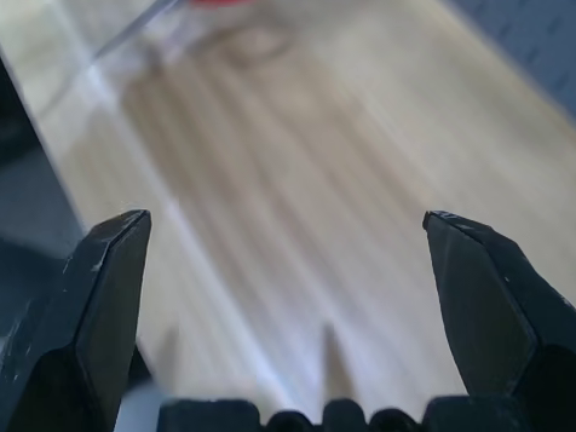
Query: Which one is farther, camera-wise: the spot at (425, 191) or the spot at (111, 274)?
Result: The spot at (425, 191)
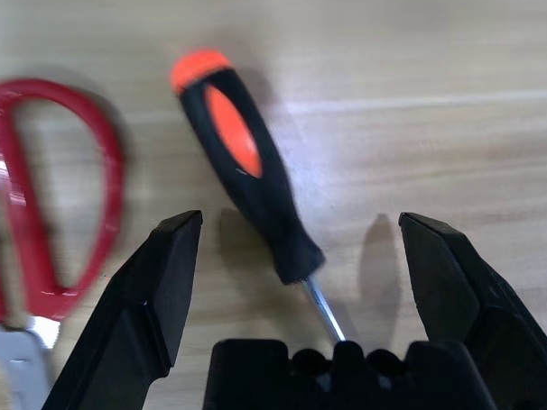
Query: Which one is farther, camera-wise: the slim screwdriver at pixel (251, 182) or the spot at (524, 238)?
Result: The spot at (524, 238)
